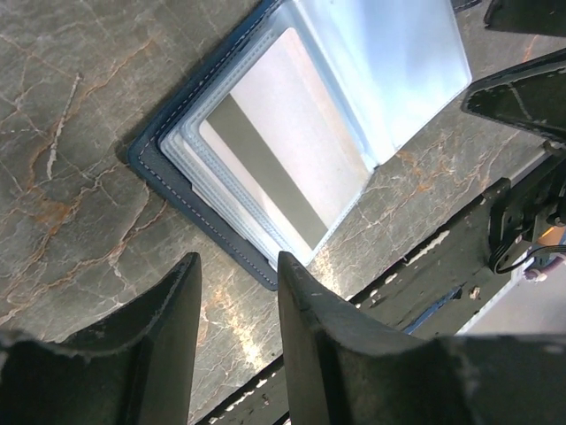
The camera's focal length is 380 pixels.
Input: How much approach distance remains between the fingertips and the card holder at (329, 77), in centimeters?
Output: Roughly 5.9 cm.
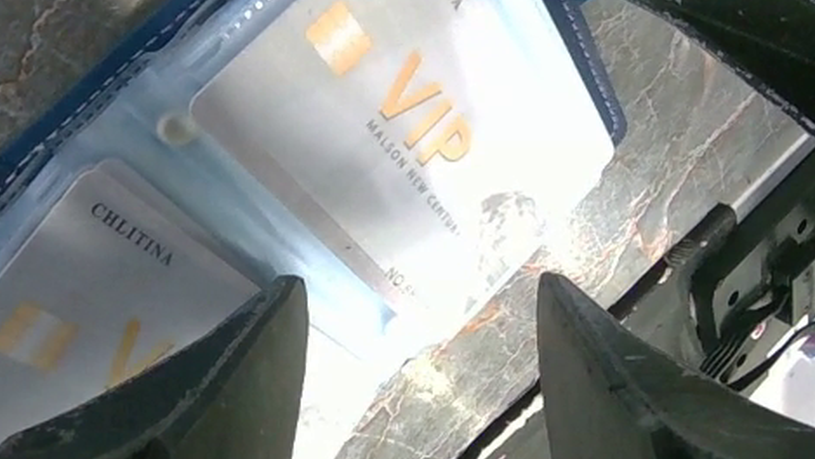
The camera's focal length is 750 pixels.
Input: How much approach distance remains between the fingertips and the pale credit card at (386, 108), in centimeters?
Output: Roughly 2.1 cm.
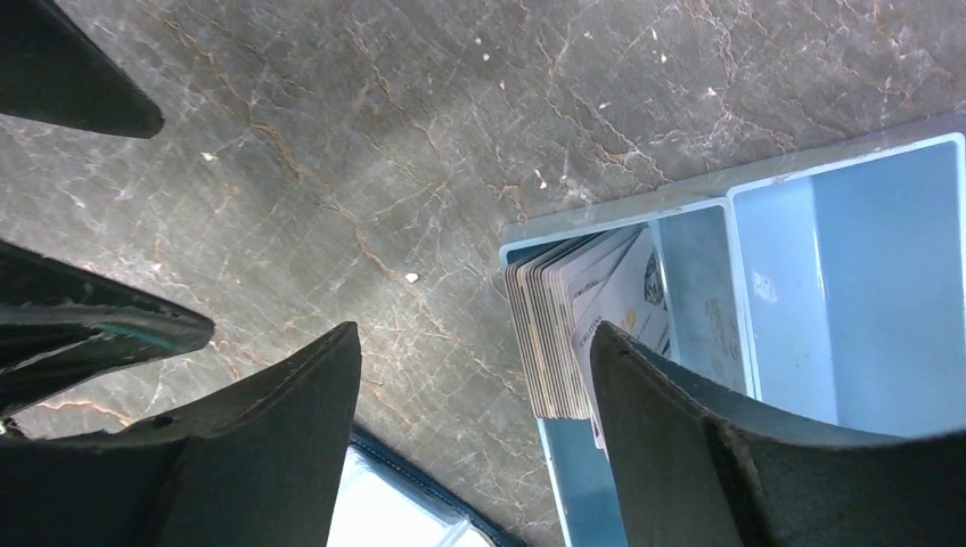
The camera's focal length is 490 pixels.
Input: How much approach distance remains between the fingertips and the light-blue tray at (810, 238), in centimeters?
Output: Roughly 7.8 cm.
